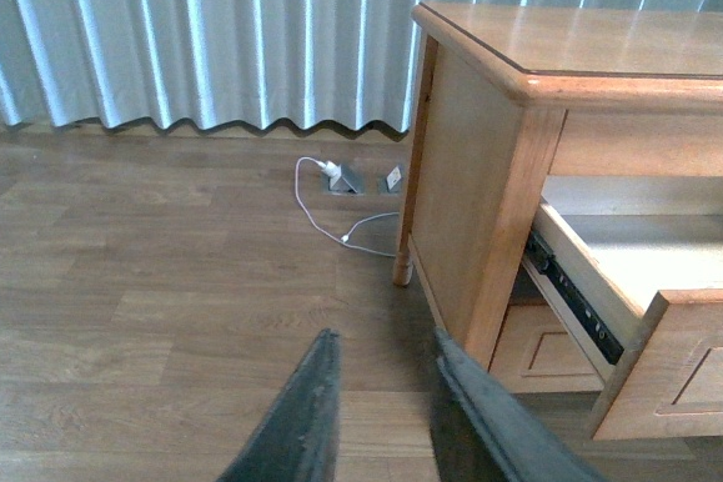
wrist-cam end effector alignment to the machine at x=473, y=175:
Not in the image
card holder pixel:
Not in frame
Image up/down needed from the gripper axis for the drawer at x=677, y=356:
Down
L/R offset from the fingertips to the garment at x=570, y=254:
Not in frame
